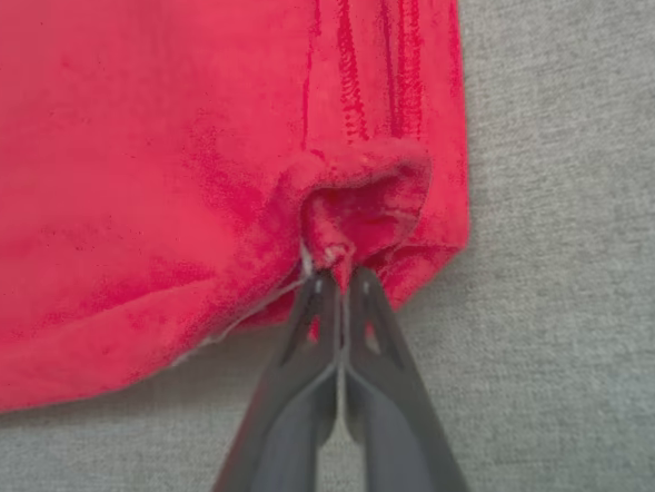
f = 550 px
[request] The spot at pixel (428, 102) is it farther from camera than the spot at pixel (135, 59)? (yes/no)
[reply] No.
[request] Range to the spot at pixel (626, 238)?
[reply] Close to 12.4 centimeters.
[request] how far is the spot at pixel (428, 102) from the spot at pixel (154, 275) in real life
[reply] About 9.1 centimeters.
[request] What depth does the camera see the spot at pixel (497, 239) at?
[reply] Its depth is about 13.5 centimeters.
[request] I'd like the distance from the camera to the spot at pixel (46, 302).
[reply] Depth: 17.6 centimeters.
[request] Camera-to-spot at pixel (154, 275) range?
[reply] Roughly 15.8 centimeters from the viewpoint.
[request] Under 11 centimeters from the camera, the spot at pixel (121, 240)? (yes/no)
[reply] No.
